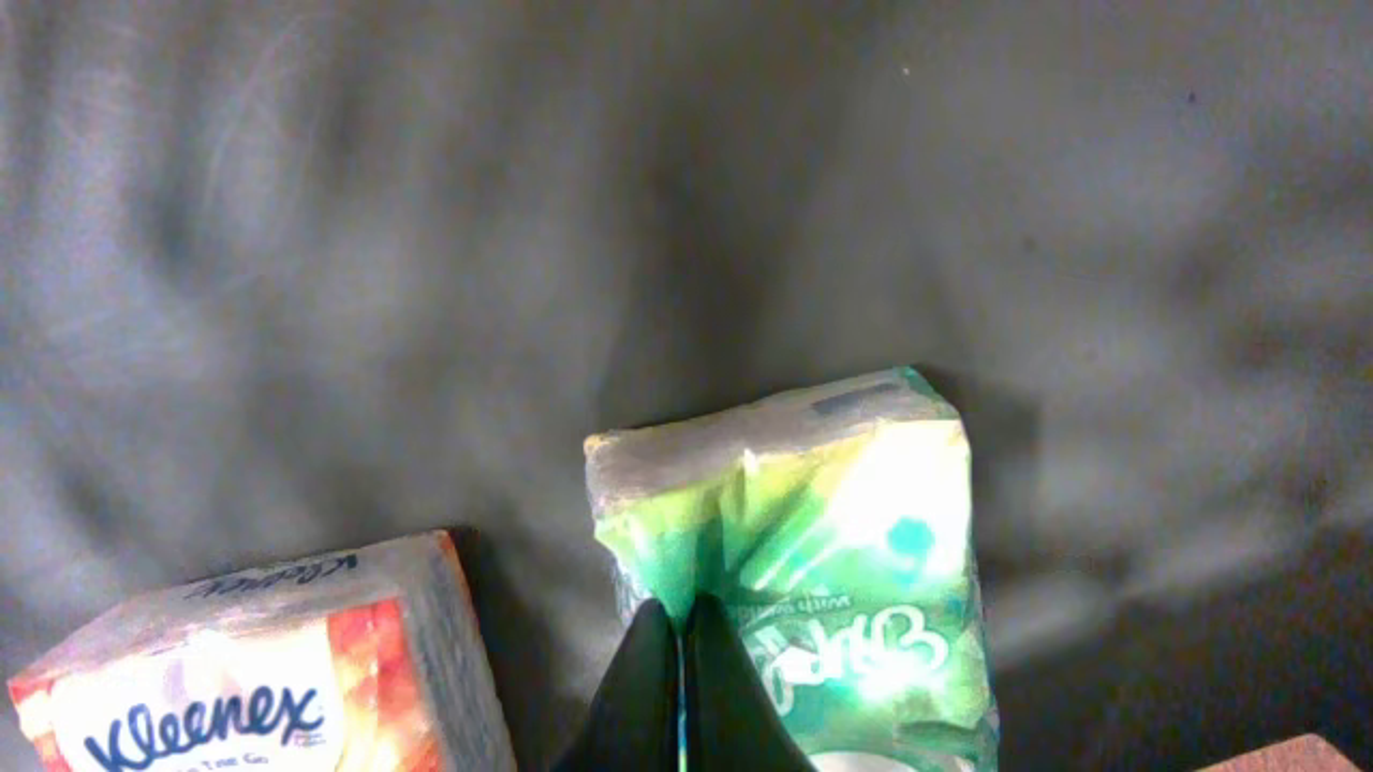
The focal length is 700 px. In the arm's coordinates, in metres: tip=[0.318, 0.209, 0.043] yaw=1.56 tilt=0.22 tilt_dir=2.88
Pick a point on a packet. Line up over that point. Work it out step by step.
Packet: at (784, 505)
Where the gripper would land: (675, 563)
Error right in the picture: about 0.014 m
Error up in the picture: about 0.018 m
Picture right, in the arm's axes = (cos(yaw), sin(yaw)) = (cos(1.56), sin(1.56)) = (0.011, 1.000)
Picture up, in the arm's axes = (-sin(yaw), cos(yaw)) = (-1.000, 0.011)
Move = error right * picture right + error up * picture up = 0.014 * (0.011, 1.000) + 0.018 * (-1.000, 0.011) = (-0.018, 0.014) m
Goal = tip + move = (0.318, 0.209) + (-0.018, 0.014) = (0.300, 0.223) m
Length of the move = sqrt((-0.018)^2 + 0.014^2) = 0.023 m
Lined up already (within 0.02 m)? 0.023 >= 0.02, so no
